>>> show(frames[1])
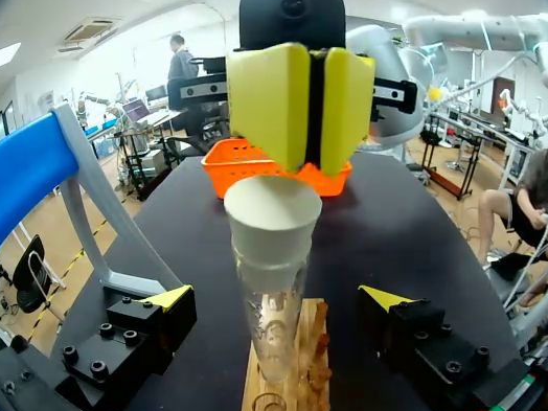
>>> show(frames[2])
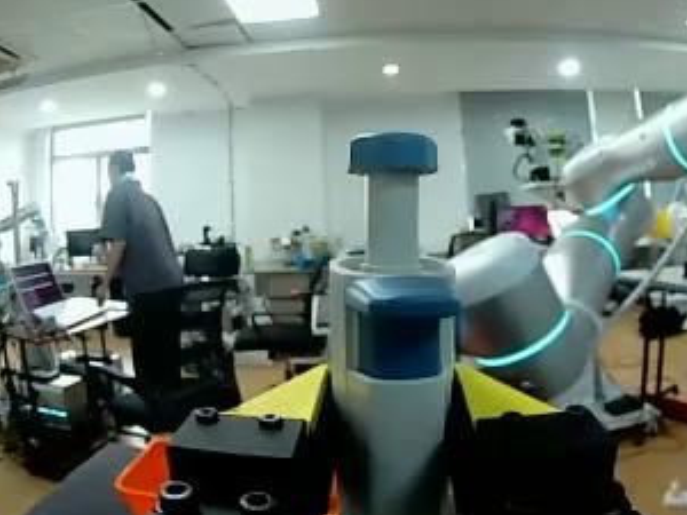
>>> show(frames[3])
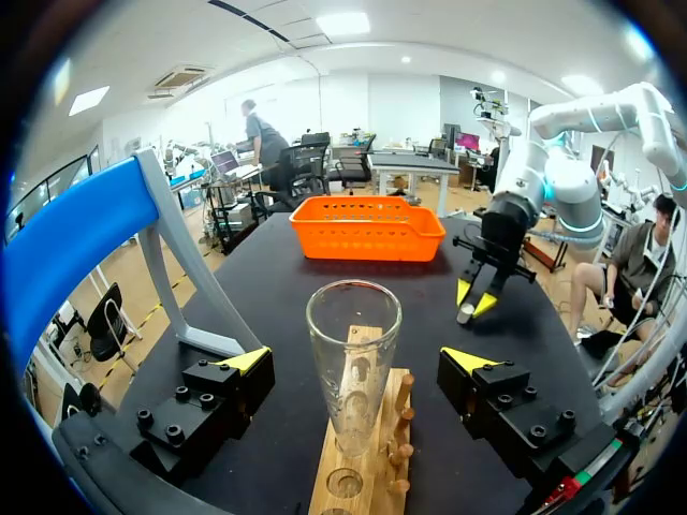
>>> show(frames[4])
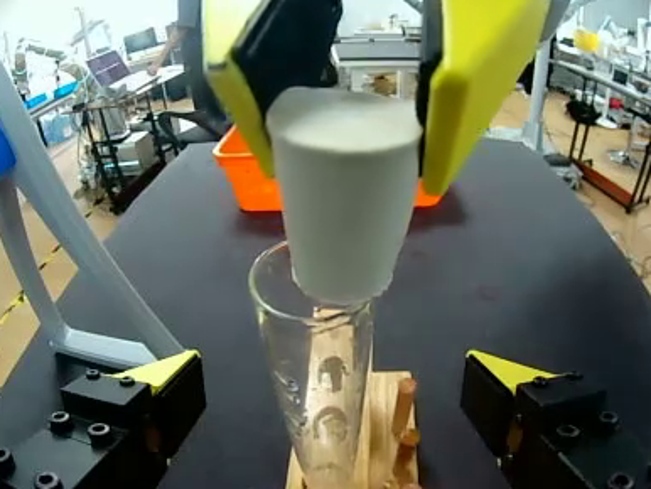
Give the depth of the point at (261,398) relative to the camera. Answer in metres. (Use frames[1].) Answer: 0.15
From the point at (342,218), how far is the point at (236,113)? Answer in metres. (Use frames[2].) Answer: 1.69
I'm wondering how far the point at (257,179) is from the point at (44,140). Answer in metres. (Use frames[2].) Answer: 3.11
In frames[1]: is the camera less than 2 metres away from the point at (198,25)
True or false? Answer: False
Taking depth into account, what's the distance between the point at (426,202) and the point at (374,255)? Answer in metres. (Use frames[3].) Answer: 3.09
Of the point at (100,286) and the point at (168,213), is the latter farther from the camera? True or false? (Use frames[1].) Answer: True
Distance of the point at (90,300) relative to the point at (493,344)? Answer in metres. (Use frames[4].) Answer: 0.42
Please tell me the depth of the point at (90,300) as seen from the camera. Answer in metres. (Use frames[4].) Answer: 0.35
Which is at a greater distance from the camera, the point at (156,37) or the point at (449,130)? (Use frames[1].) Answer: point at (156,37)
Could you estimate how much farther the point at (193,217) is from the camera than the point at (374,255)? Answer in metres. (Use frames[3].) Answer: 2.72
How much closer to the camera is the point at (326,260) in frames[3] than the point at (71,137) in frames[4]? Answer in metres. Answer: 3.21
